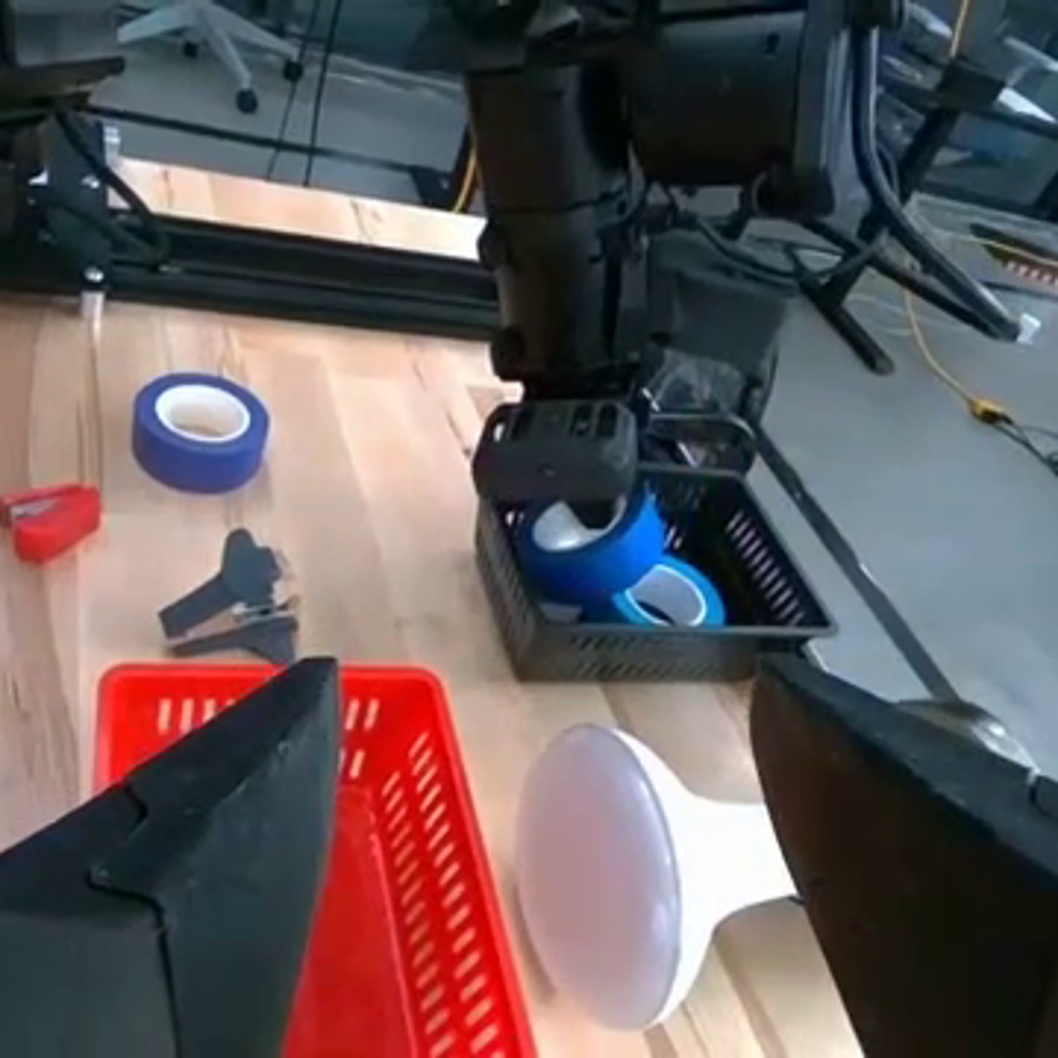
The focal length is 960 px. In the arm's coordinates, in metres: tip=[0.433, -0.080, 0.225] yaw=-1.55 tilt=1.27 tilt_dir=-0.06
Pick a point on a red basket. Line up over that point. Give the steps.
Red basket: pixel (409, 980)
Where the gripper would land: below the picture
Offset right in the picture ≈ 0.032 m
Offset up in the picture ≈ 0.077 m
Picture right, in the arm's axes = (cos(yaw), sin(yaw)) = (cos(-1.55), sin(-1.55)) = (0.021, -1.000)
Picture up, in the arm's axes = (-sin(yaw), cos(yaw)) = (1.000, 0.021)
Move = offset right × picture right + offset up × picture up = 0.032 × (0.021, -1.000) + 0.077 × (1.000, 0.021) = (0.078, -0.030) m
New position = tip + move = (0.433, -0.080) + (0.078, -0.030) = (0.511, -0.110) m
Distance to move = √(0.078² + (-0.030)²) = 0.084 m
Lined up before moving (within 0.02 m)? 0.084 ≥ 0.02, so no
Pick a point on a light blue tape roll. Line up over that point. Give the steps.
Light blue tape roll: pixel (671, 601)
Where the gripper would land: below the picture
Offset right in the picture ≈ 0.151 m
Offset up in the picture ≈ 0.281 m
Picture right, in the arm's axes = (cos(yaw), sin(yaw)) = (cos(-1.55), sin(-1.55)) = (0.021, -1.000)
Picture up, in the arm's axes = (-sin(yaw), cos(yaw)) = (1.000, 0.021)
Move = offset right × picture right + offset up × picture up = 0.151 × (0.021, -1.000) + 0.281 × (1.000, 0.021) = (0.284, -0.145) m
New position = tip + move = (0.433, -0.080) + (0.284, -0.145) = (0.717, -0.225) m
Distance to move = √(0.284² + (-0.145)²) = 0.319 m
Lined up before moving (within 0.02 m)? 0.319 ≥ 0.02, so no
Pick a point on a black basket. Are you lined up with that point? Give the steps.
Black basket: pixel (724, 539)
Where the gripper would land: below the picture
Offset right in the picture ≈ 0.180 m
Offset up in the picture ≈ 0.319 m
Picture right, in the arm's axes = (cos(yaw), sin(yaw)) = (cos(-1.55), sin(-1.55)) = (0.021, -1.000)
Picture up, in the arm's axes = (-sin(yaw), cos(yaw)) = (1.000, 0.021)
Move = offset right × picture right + offset up × picture up = 0.180 × (0.021, -1.000) + 0.319 × (1.000, 0.021) = (0.323, -0.173) m
New position = tip + move = (0.433, -0.080) + (0.323, -0.173) = (0.756, -0.253) m
Distance to move = √(0.323² + (-0.173)²) = 0.366 m
Lined up (within 0.02 m)? 0.366 ≥ 0.02, so no
